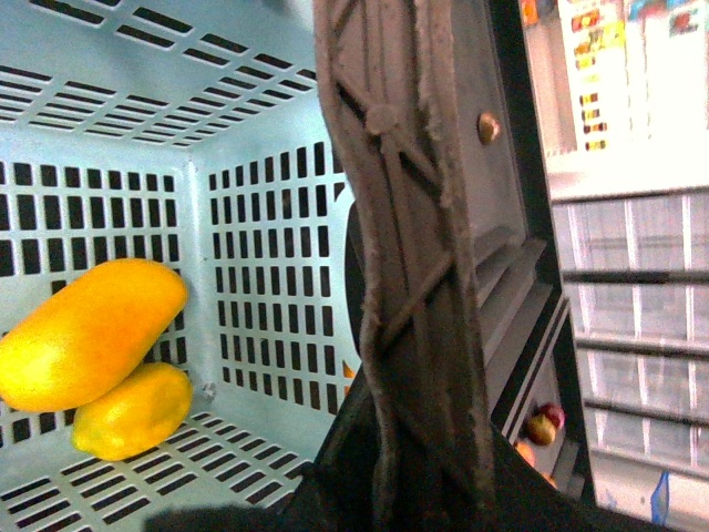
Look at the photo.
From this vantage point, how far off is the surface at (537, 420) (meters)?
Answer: The surface at (537, 420) lies at roughly 1.008 meters from the camera.
